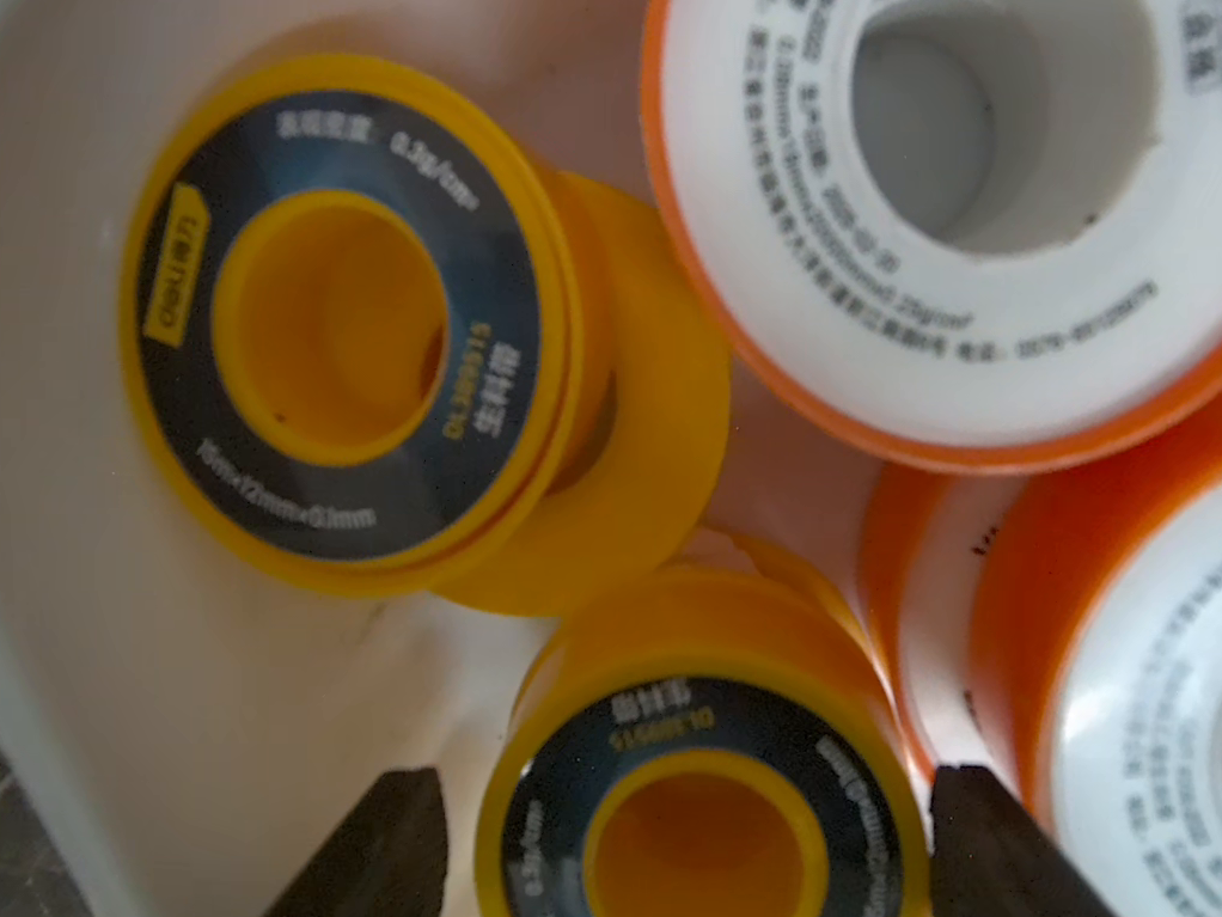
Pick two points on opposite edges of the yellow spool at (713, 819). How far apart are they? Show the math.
Actual span ~ 5.2 cm
Edges: (477, 883), (902, 769)
Span in the image = sqrt((902 - 477)**2 + (883 - 769)**2) = 440 px
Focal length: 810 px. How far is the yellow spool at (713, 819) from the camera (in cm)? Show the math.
Distance = focal length * actual span / span in the image = 810 * 5.2 / 440 = 9.6 cm
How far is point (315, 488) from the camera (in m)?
0.092
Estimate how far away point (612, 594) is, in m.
0.108
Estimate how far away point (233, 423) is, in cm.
9.3
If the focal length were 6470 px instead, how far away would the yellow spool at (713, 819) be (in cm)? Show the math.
Distance = focal length * actual span / span in the image = 6470 * 5.2 / 440 = 76.5 cm
